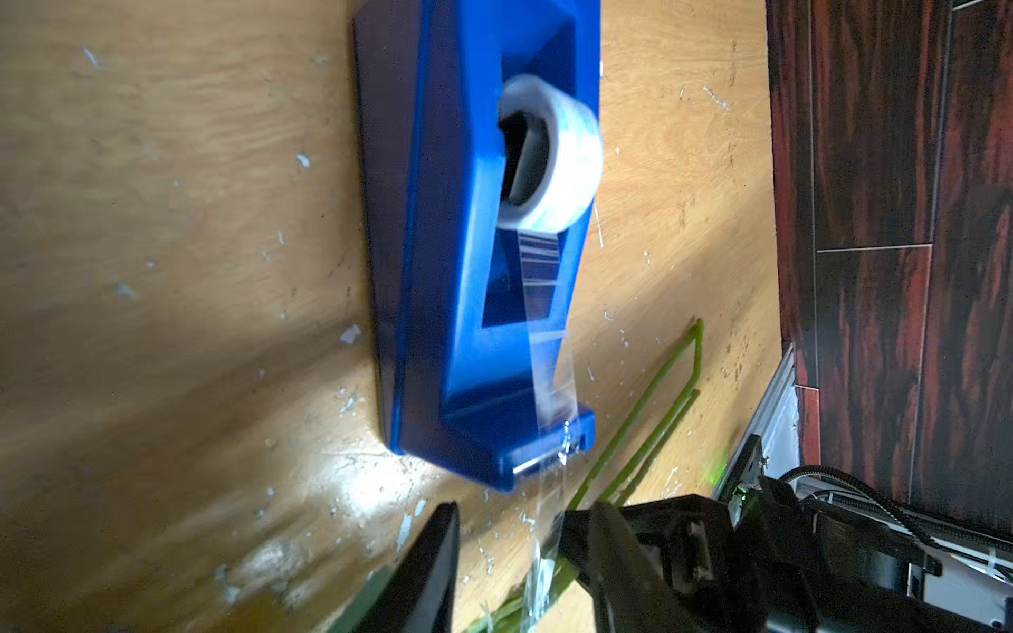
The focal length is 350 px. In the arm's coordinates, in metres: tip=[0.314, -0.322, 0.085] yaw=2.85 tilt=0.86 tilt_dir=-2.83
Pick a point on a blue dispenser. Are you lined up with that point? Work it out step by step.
Blue dispenser: pixel (438, 51)
Going straight down, the gripper lands at: (399, 447)
Offset right in the picture ≈ -0.015 m (as if seen from straight overhead; perspective puts the point's pixel right of the landing spot)
Offset up in the picture ≈ 0.113 m
Picture right, in the arm's axes = (cos(yaw), sin(yaw)) = (cos(2.85), sin(2.85)) = (-0.958, 0.287)
Picture up, in the arm's axes = (-sin(yaw), cos(yaw)) = (-0.287, -0.958)
Move = offset right × picture right + offset up × picture up = -0.015 × (-0.958, 0.287) + 0.113 × (-0.287, -0.958) = (-0.018, -0.113) m
Target = tip + move = (0.314, -0.322) + (-0.018, -0.113) = (0.296, -0.435) m
Distance to move = √((-0.018)² + (-0.113)²) = 0.114 m
Lined up (within 0.02 m)? 0.114 ≥ 0.02, so no
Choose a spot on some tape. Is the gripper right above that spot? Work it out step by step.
Tape: pixel (550, 126)
Going straight down, the gripper lands at: (399, 447)
Offset right in the picture ≈ 0.006 m
Offset up in the picture ≈ 0.097 m
Picture right, in the arm's axes = (cos(yaw), sin(yaw)) = (cos(2.85), sin(2.85)) = (-0.958, 0.287)
Picture up, in the arm's axes = (-sin(yaw), cos(yaw)) = (-0.287, -0.958)
Move = offset right × picture right + offset up × picture up = 0.006 × (-0.958, 0.287) + 0.097 × (-0.287, -0.958) = (-0.034, -0.091) m
Target = tip + move = (0.314, -0.322) + (-0.034, -0.091) = (0.280, -0.413) m
Distance to move = √((-0.034)² + (-0.091)²) = 0.097 m
Lined up (within 0.02 m)? 0.097 ≥ 0.02, so no
